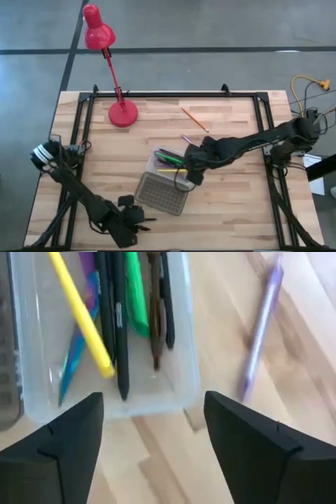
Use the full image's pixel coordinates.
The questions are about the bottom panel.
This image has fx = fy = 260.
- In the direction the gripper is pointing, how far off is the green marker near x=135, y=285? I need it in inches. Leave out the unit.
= 5.1
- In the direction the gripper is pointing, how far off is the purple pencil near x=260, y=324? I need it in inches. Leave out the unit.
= 5.5
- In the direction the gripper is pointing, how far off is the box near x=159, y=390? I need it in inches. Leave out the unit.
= 4.5
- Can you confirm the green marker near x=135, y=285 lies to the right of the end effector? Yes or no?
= No
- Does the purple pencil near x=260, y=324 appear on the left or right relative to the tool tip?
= right
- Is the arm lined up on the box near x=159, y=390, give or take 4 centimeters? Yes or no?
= No
